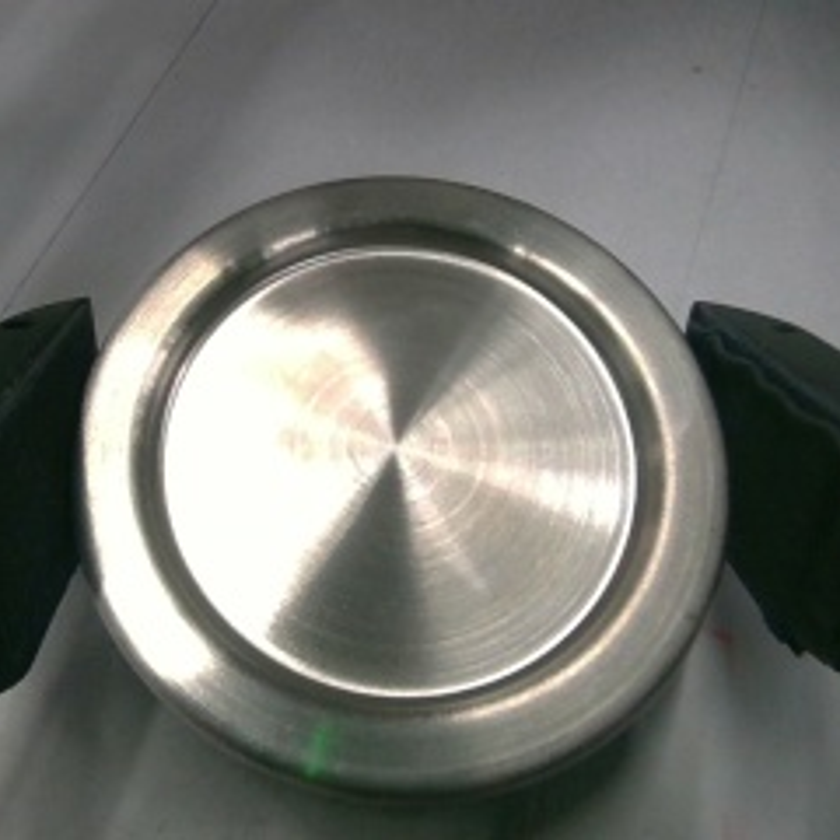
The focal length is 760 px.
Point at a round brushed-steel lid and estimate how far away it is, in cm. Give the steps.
Location: (404, 481)
Edges: (85, 484), (722, 484)
Apparent span = 722 − 85 = 637 px
Real span ≈ 6.1 cm
Depth = focal length × real span ÷ apparent span = 760 × 6.1 ÷ 637 = 7.3 cm
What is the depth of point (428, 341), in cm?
8.4
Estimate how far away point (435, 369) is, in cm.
8.1
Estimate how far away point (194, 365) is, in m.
0.08
